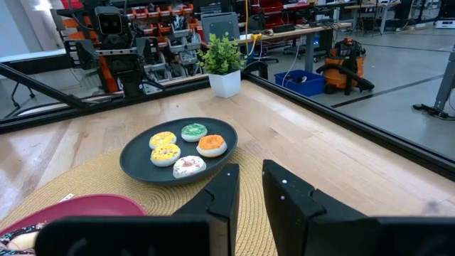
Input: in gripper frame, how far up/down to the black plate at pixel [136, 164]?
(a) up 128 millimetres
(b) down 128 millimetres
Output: (b) down 128 millimetres
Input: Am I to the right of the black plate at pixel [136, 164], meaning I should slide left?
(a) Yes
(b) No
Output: (a) Yes
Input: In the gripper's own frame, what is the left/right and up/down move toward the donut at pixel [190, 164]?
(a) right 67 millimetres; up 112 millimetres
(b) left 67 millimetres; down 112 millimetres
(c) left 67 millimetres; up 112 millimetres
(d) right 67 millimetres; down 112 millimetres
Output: (b) left 67 millimetres; down 112 millimetres
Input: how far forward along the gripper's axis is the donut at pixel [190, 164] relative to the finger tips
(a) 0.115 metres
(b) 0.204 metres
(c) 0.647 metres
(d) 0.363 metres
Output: (b) 0.204 metres
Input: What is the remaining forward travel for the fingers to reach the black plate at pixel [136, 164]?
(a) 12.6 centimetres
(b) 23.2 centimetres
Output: (b) 23.2 centimetres
